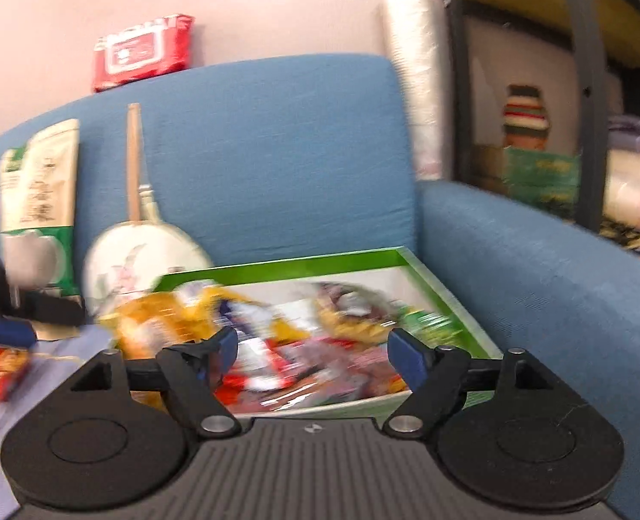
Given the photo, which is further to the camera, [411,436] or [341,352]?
[341,352]

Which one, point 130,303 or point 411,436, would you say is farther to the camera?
point 130,303

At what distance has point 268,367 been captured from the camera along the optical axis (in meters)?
0.185

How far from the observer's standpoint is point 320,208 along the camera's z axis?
14.10 inches

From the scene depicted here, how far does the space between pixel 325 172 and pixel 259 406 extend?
0.866 ft

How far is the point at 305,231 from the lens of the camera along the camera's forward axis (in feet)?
1.179

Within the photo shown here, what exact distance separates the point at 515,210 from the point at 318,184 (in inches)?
8.43

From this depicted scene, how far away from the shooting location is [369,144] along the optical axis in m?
0.357

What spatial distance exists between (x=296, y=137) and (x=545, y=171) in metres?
0.334

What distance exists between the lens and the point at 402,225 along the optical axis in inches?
14.18

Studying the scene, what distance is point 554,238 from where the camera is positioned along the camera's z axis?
19.1 cm

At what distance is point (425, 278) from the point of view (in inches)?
10.83

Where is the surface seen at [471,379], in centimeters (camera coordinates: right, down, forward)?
(4.3, 3.4, 8.0)

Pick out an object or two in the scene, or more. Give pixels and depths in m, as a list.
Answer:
- red wipes pack [142,52]: 0.339 m

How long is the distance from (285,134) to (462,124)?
26.7cm

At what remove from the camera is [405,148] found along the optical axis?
0.358m

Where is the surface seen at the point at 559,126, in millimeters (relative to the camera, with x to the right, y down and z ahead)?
(450, -247, 433)

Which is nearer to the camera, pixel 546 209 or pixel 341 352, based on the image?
pixel 341 352
